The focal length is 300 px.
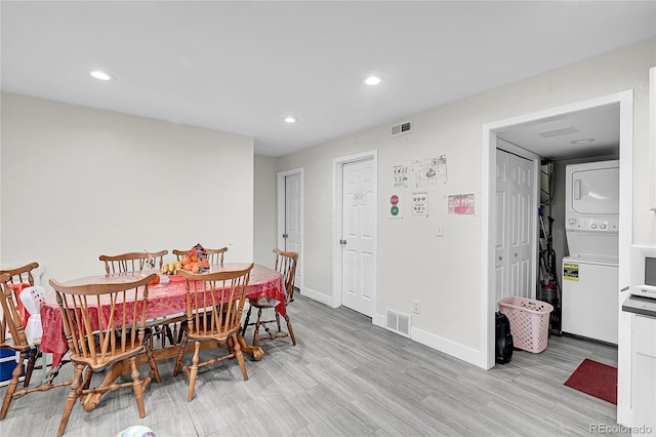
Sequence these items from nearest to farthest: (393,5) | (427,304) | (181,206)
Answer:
(393,5), (427,304), (181,206)

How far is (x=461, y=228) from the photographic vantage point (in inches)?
111

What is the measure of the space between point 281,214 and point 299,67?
357cm

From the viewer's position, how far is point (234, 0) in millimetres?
1568

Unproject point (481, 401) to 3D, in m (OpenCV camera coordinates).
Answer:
(1.12, 1.34, 2.16)

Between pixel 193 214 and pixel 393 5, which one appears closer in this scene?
pixel 393 5

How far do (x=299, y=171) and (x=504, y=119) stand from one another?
10.6 feet

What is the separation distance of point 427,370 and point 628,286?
1.55 metres

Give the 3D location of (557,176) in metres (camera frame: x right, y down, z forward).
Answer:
(3.27, -0.59, 4.22)

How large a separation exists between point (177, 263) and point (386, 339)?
7.55 ft

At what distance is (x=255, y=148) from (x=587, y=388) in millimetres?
4827

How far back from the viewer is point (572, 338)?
3344 millimetres

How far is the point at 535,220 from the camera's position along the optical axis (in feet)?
12.5

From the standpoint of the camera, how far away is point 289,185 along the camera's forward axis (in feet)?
18.0

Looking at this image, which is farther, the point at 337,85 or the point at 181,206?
the point at 181,206

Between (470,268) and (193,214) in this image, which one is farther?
(193,214)

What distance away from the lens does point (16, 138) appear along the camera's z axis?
278 centimetres

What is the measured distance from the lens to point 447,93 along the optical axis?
8.87ft

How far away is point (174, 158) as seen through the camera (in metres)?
3.64

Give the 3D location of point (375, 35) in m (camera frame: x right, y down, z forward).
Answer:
(0.30, -1.15, 1.85)

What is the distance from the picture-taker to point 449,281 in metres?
2.92

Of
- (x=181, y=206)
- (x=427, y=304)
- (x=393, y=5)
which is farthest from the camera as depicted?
(x=181, y=206)

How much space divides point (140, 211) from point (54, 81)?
56.0 inches
